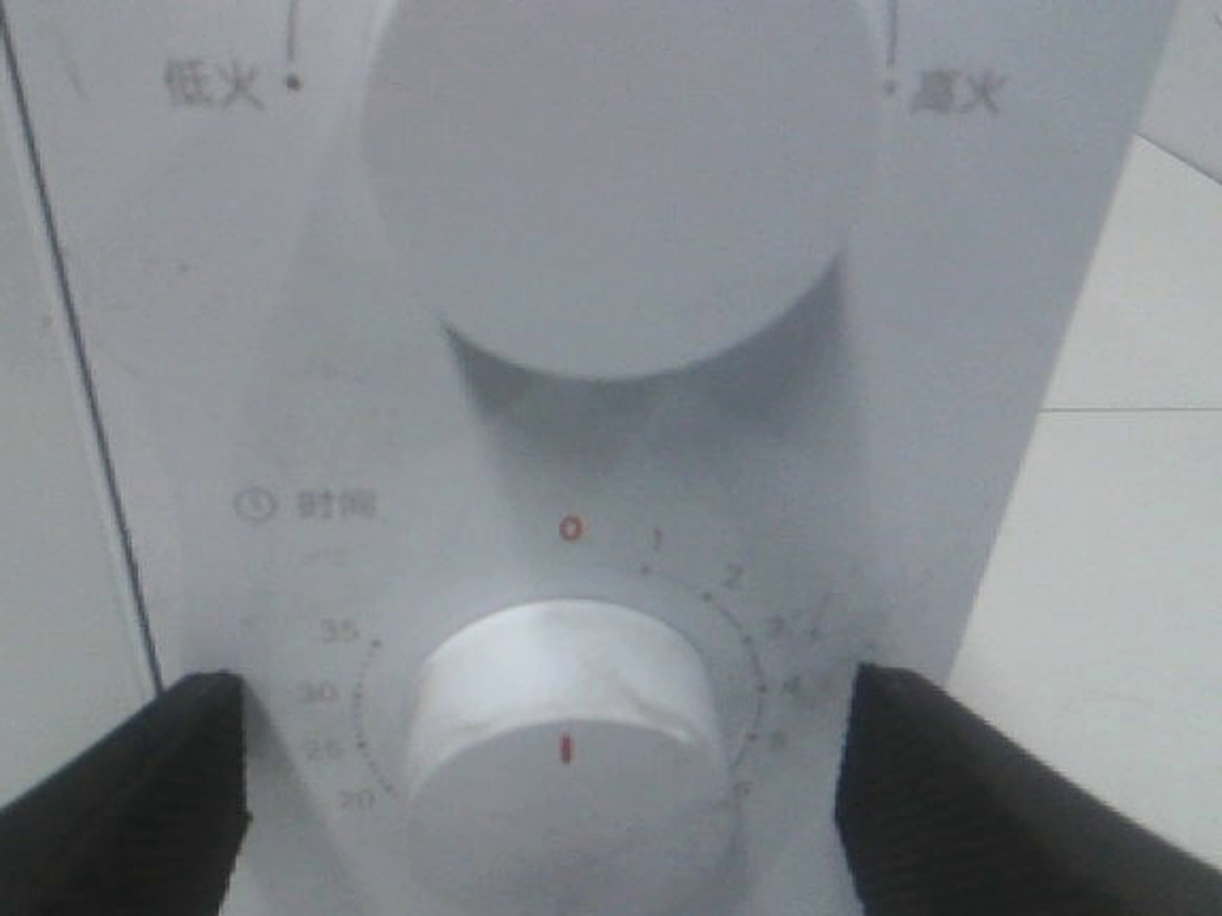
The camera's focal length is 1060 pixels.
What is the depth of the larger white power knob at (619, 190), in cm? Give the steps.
True span ≈ 3.4 cm
Edge pixels: (375, 190), (855, 190)
Span in pixels = 855 - 375 = 480 px
Distance = focal length · true span / span in pixels = 1060 · 3.4 / 480 = 7.5 cm
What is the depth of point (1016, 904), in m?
0.084
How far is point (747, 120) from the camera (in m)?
0.073
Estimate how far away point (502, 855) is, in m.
0.116
